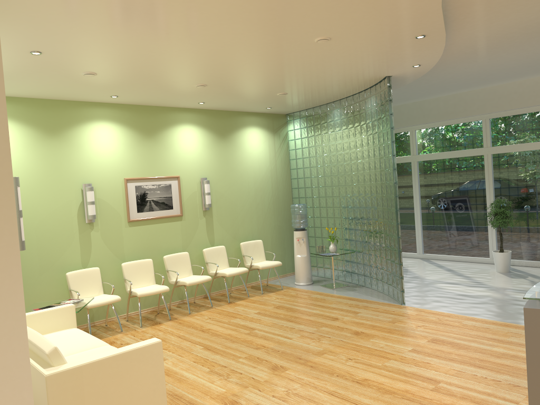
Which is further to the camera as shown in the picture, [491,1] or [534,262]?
[534,262]

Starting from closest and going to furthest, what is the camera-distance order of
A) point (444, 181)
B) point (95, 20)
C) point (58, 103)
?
point (95, 20)
point (58, 103)
point (444, 181)

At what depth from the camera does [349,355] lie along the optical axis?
507 cm

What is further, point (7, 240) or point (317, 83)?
point (317, 83)

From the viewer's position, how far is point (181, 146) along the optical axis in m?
8.06

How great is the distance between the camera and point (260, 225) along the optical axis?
9.21 meters

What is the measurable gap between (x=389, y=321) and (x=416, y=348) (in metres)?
1.02

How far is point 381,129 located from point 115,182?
4.20 metres

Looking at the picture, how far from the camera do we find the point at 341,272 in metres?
8.82

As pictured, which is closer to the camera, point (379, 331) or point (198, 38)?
point (198, 38)

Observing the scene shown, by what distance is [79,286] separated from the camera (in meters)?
6.67

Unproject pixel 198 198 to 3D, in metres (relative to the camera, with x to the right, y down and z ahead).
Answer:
(-1.26, -0.07, 8.27)

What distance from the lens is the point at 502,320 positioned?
5844mm

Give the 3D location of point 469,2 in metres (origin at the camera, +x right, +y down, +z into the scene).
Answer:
(1.90, -1.91, 4.46)

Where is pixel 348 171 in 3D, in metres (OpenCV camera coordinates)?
(1.41, -0.56, 8.38)

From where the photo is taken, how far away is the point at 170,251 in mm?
7881

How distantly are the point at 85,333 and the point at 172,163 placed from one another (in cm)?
371

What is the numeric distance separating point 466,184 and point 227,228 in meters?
5.07

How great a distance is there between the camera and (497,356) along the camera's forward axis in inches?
187

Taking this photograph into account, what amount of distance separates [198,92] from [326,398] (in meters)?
4.67

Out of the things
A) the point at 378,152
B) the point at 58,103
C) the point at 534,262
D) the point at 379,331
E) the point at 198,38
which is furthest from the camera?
the point at 534,262

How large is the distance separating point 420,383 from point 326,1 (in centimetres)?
343

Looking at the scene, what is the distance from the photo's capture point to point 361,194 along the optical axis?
8.08 metres
